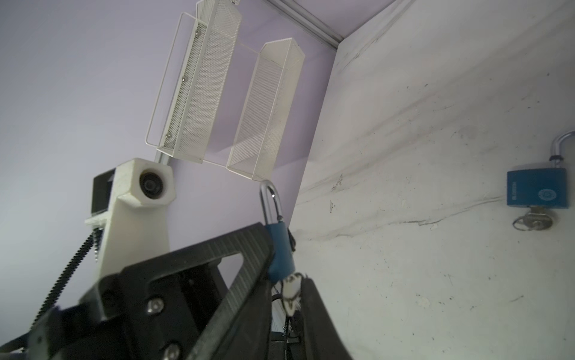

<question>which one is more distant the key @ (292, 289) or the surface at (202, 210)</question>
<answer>the surface at (202, 210)</answer>
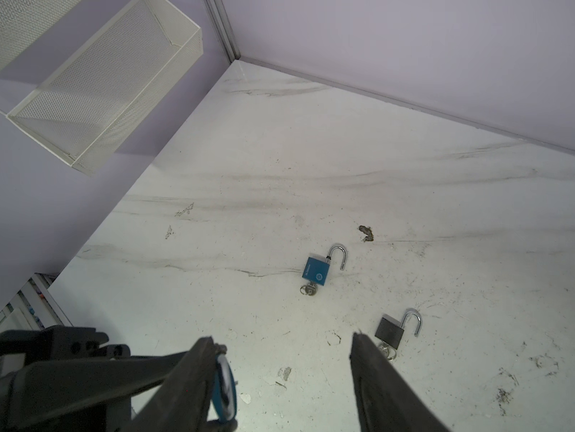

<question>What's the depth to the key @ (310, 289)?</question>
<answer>0.403 m</answer>
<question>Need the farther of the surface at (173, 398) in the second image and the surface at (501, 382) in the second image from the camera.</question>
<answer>the surface at (501, 382) in the second image</answer>
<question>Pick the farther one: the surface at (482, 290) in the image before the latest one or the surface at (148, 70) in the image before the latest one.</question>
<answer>the surface at (148, 70) in the image before the latest one</answer>
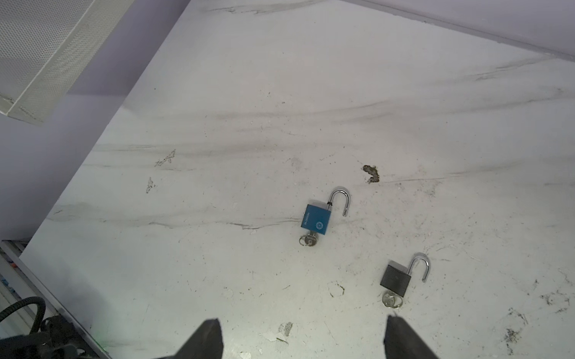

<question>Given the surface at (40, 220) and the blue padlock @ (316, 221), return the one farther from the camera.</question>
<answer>the surface at (40, 220)</answer>
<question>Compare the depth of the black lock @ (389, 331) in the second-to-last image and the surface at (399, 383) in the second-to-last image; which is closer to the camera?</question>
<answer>the surface at (399, 383) in the second-to-last image</answer>
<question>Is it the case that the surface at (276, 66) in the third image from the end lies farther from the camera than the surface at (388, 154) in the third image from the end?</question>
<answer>yep</answer>
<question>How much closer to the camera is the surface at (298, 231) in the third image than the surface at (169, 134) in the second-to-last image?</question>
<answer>0.242 m</answer>
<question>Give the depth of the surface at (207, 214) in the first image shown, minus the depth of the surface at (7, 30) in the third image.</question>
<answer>0.186 m</answer>
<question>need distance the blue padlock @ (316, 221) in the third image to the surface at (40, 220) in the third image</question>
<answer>0.598 m</answer>
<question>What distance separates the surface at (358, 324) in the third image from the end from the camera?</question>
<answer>0.339 m</answer>
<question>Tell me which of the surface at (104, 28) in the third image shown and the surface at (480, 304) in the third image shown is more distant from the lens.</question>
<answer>the surface at (104, 28) in the third image shown</answer>
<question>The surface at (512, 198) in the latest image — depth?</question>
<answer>0.336 m</answer>
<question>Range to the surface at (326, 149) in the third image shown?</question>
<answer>0.422 m</answer>
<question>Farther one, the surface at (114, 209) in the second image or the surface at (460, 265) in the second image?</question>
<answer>the surface at (114, 209) in the second image</answer>
